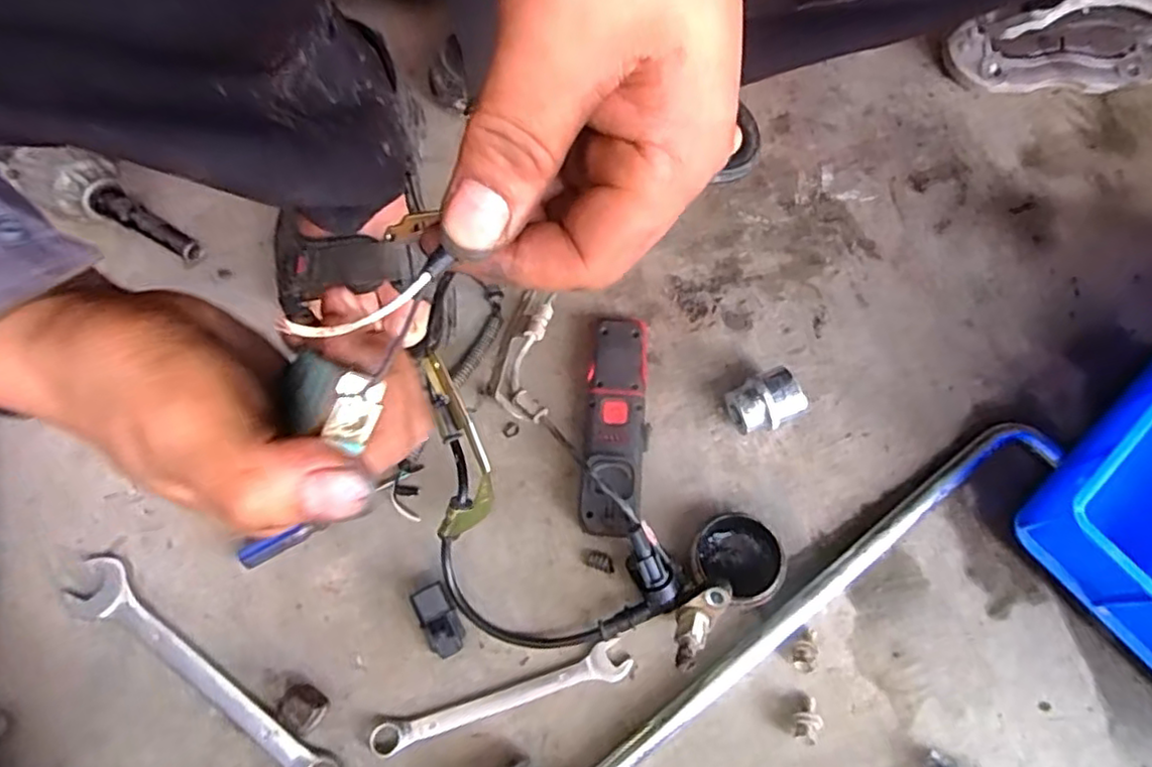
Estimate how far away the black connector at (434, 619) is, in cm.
40.3
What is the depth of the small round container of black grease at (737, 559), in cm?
42.1
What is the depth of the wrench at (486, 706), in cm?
39.6
